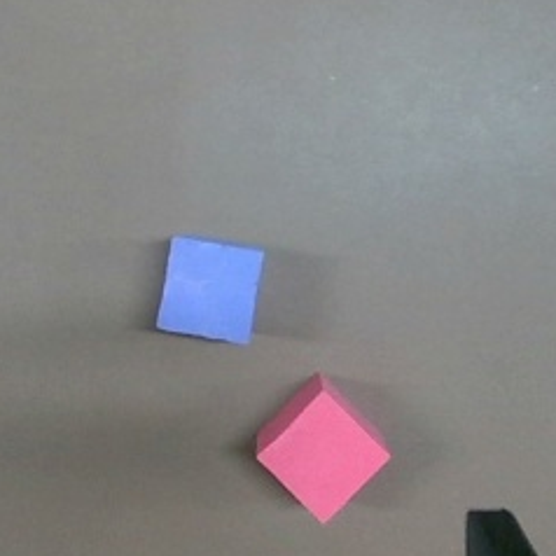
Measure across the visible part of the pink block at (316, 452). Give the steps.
Real span ≈ 6.3 cm
Endpoints: (284, 485), (357, 412)
Apparent span = √((357 - 284)² + (485 - 412)²) = 103 px
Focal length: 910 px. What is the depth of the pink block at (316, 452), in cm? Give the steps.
Depth = focal length · real span / apparent span = 910 · 6.3 / 103 = 55.7 cm
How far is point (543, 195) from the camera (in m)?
0.61
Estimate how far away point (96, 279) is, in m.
0.62
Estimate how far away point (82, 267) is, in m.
0.62
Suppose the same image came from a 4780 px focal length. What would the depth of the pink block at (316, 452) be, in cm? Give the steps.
Depth = focal length · real span / apparent span = 4780 · 6.3 / 103 = 292.4 cm
